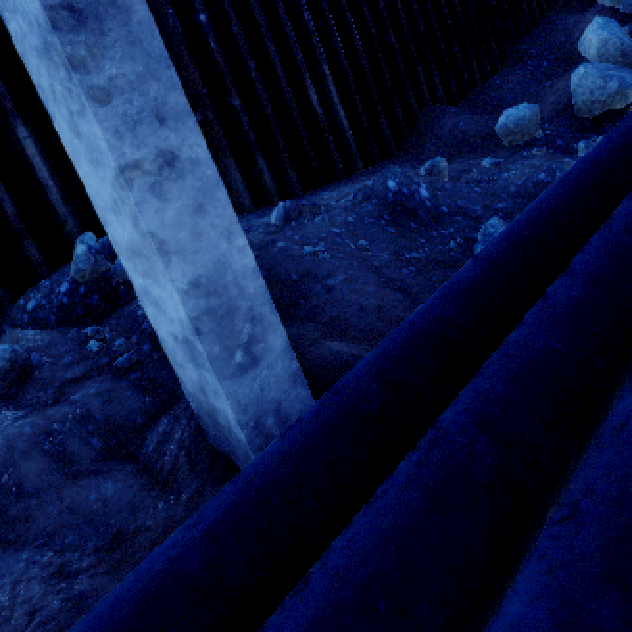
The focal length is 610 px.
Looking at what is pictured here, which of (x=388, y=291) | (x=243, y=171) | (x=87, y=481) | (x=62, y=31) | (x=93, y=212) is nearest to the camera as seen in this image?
(x=62, y=31)

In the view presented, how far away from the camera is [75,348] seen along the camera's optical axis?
605cm

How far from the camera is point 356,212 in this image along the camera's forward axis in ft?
24.3

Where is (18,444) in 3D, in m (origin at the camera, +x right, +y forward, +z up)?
(-2.21, 5.24, -0.89)

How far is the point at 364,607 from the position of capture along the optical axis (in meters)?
2.44

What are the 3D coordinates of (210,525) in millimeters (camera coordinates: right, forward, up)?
(-459, 3149, -919)

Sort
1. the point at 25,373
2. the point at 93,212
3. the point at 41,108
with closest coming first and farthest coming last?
the point at 25,373, the point at 41,108, the point at 93,212

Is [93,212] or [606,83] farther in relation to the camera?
[606,83]

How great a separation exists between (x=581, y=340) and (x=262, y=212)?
647 cm

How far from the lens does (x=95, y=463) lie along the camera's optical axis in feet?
17.3

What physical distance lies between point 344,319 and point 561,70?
1038cm

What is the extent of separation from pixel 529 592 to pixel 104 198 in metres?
3.25

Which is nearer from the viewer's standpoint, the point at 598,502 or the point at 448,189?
the point at 598,502

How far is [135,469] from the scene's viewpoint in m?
5.18

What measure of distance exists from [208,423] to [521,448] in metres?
2.59

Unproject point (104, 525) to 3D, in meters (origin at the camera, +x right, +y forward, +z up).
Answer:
(-1.44, 4.89, -1.39)

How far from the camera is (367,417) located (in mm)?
3510

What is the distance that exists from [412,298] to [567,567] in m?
4.39

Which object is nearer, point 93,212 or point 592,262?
point 592,262

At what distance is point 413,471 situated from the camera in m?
2.88

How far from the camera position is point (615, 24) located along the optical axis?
11448mm

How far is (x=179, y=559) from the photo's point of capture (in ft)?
9.97

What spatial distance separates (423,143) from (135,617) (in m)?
9.96
